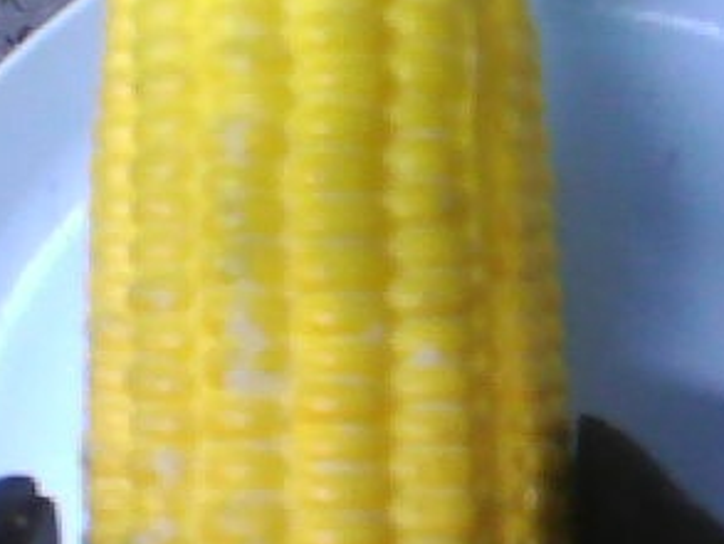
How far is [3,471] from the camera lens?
0.168m

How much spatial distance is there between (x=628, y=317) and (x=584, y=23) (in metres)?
0.038

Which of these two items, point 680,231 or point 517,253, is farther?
point 680,231

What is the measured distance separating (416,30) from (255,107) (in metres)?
0.016

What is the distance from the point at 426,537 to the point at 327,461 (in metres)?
0.010

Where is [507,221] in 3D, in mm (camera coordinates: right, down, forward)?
(14, -5, 115)

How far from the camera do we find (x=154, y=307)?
109mm

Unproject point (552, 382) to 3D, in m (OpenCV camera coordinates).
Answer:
(0.018, 0.010, 0.116)

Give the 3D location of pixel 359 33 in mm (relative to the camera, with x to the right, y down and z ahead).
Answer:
(0, -22, 110)

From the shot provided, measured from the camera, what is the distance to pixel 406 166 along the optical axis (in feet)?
0.355

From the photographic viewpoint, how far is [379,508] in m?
0.101

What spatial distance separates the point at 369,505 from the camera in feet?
0.331

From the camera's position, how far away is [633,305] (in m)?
0.152

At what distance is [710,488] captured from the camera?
0.477 ft

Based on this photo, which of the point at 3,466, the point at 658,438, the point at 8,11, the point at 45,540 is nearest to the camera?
the point at 45,540

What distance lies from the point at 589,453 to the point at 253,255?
0.122 ft

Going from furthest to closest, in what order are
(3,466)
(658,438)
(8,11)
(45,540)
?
(8,11) > (3,466) > (658,438) > (45,540)

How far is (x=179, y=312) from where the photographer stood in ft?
0.354

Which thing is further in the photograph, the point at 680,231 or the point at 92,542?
the point at 680,231

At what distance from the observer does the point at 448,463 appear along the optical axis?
0.103m

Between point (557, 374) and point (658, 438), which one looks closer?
point (557, 374)

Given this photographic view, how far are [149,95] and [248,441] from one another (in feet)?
0.112
